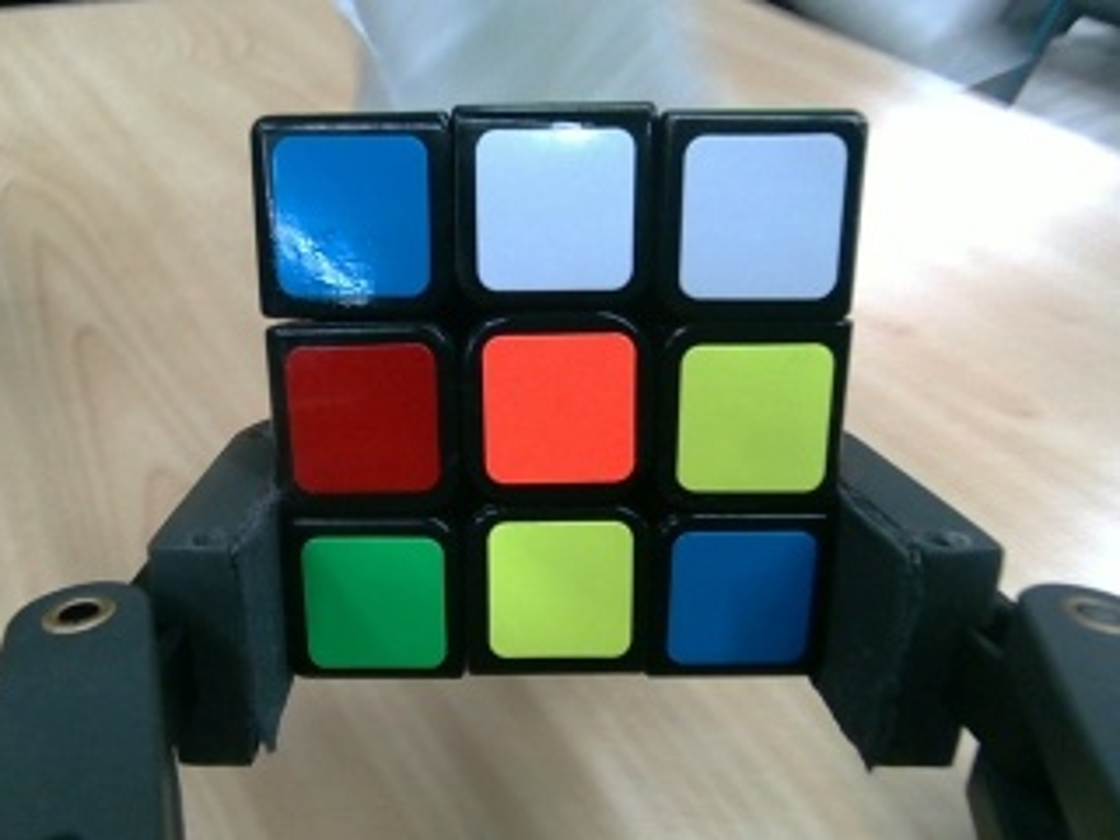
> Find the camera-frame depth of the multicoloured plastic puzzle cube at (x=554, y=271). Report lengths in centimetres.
I'd estimate 7.5 centimetres.
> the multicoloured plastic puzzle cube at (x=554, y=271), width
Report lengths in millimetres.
Best guess: 58 millimetres.
